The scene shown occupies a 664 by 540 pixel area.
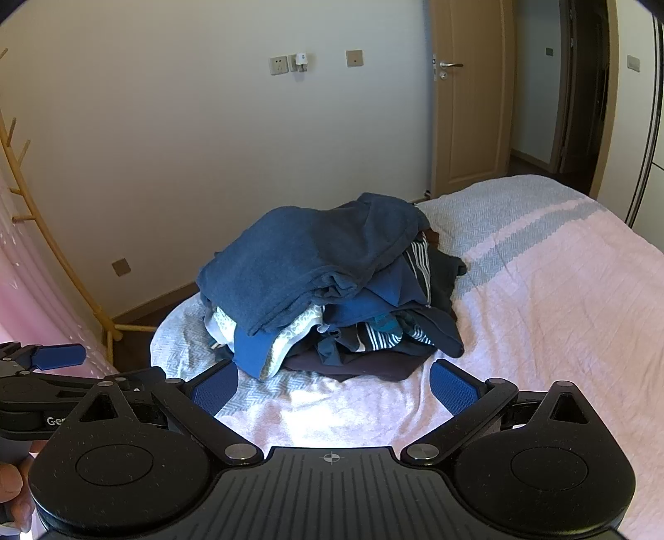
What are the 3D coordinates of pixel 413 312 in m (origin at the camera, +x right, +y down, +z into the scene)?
(0.152, 0.048, 0.531)

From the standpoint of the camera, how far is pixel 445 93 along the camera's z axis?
5.709ft

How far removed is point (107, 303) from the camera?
5.256ft

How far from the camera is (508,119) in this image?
2.134m

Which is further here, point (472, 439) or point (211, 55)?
point (211, 55)

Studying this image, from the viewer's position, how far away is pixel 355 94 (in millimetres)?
1588

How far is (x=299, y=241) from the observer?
1.646 ft

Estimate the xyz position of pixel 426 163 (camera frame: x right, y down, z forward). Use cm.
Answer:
(74.0, -90.8, 211.2)

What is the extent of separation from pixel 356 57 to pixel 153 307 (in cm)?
198.3

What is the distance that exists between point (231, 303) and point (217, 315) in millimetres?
95

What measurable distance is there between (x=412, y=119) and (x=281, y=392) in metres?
1.971

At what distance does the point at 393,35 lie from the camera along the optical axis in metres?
1.421

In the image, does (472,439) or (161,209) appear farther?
(161,209)

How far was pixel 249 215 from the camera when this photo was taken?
1764 mm

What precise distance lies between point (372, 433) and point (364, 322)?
0.613ft

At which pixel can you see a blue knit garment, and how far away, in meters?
(302, 258), 0.479 meters

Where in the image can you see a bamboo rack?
[62,266]

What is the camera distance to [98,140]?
43.27 inches

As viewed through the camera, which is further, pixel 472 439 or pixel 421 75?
pixel 421 75
